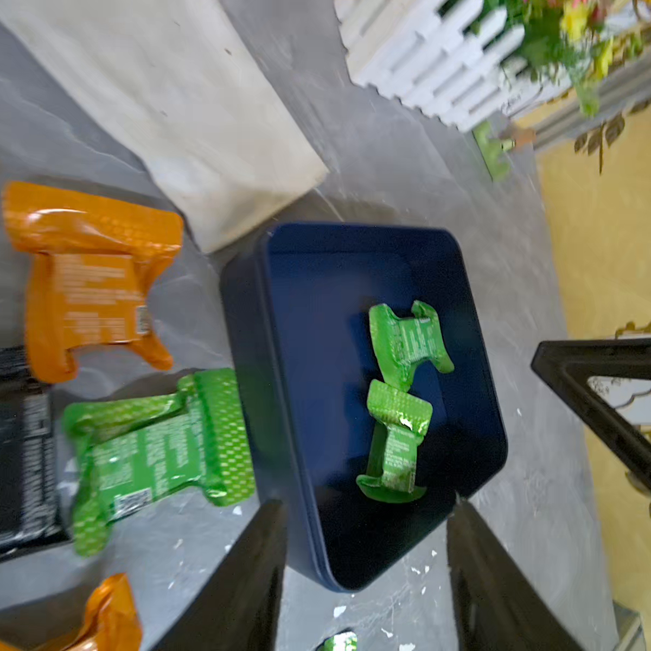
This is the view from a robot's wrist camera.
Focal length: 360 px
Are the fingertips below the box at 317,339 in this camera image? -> yes
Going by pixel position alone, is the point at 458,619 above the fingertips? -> no
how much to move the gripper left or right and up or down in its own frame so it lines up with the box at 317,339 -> 1.2 inches left / 1.7 inches down
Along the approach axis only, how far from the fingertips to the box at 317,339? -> approximately 6.4 inches
